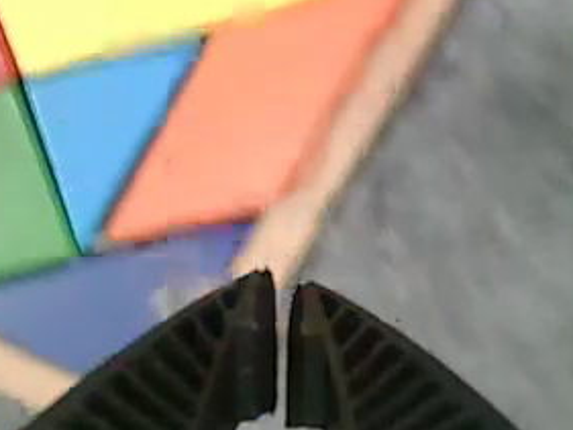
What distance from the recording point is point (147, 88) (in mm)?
172

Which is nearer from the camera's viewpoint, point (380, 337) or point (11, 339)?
point (380, 337)

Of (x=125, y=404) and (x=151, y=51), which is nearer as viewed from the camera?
(x=125, y=404)

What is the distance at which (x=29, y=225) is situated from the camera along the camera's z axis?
0.593 feet

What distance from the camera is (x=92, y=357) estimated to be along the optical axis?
0.190 metres

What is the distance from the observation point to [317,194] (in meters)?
0.176

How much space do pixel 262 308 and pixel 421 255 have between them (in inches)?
2.81

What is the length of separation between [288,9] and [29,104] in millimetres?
52

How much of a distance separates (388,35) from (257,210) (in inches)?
1.68

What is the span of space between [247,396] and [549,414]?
0.102 meters

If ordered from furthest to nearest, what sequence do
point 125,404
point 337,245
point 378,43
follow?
point 337,245 > point 378,43 > point 125,404

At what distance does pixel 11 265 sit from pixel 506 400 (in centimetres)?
10.6

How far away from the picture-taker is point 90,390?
105mm

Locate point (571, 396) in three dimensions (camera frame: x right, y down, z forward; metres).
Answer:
(0.061, 0.039, 0.196)

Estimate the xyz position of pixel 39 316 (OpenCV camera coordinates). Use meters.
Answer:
(-0.049, 0.020, 0.188)

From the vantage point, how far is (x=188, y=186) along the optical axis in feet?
0.595

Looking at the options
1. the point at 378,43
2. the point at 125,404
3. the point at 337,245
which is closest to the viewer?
the point at 125,404

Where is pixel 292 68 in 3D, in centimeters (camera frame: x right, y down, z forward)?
(0.1, -2.8, 17.2)

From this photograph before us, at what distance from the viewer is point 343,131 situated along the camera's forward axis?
172mm

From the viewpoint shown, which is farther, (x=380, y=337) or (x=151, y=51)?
(x=151, y=51)

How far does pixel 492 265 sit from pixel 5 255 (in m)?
0.097

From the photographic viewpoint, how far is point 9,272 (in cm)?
18.4

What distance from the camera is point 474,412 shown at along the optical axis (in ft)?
0.331
